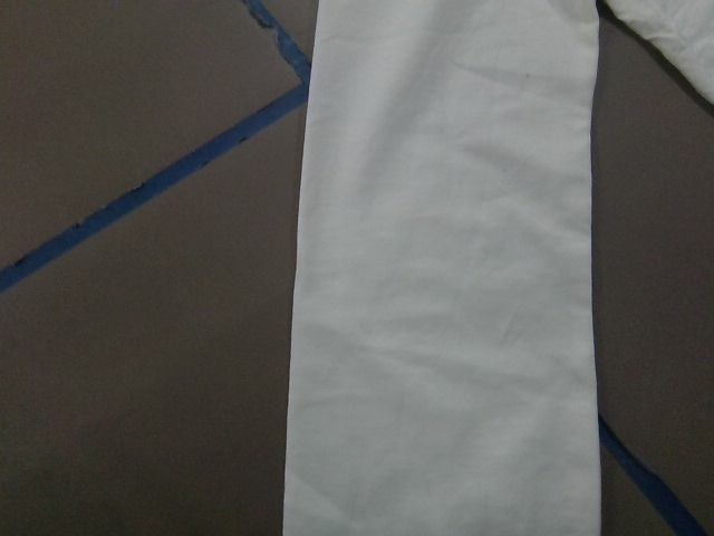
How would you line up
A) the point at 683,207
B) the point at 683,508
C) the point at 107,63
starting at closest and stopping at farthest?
the point at 683,508, the point at 683,207, the point at 107,63

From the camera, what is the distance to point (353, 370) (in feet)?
0.711

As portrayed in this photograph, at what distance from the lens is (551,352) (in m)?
0.218

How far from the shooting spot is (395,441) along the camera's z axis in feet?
0.687

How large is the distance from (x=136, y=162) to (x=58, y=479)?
0.470 feet

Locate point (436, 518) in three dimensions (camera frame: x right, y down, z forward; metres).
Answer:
(0.031, 0.097, 0.203)

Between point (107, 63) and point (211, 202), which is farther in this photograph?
point (107, 63)

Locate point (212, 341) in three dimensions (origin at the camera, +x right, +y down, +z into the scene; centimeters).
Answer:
(-6.3, 3.1, 22.7)

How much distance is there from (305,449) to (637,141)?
0.206 metres

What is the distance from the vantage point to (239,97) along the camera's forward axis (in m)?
0.255

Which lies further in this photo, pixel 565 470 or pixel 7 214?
pixel 7 214

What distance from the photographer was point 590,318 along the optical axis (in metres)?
0.220

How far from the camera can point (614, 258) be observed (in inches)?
9.15

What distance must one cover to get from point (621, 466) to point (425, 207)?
13.4cm

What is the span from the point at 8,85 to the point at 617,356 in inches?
12.66

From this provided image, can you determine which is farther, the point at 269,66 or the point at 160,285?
the point at 269,66

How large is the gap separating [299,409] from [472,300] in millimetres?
86

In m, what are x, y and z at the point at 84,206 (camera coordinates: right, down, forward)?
(-0.128, -0.030, 0.243)

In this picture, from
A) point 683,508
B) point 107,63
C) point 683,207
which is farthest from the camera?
point 107,63

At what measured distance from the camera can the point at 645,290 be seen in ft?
0.747

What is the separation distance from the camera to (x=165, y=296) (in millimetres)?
231

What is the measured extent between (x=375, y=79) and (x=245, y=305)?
0.403 ft

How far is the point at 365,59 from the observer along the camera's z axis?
0.828 feet
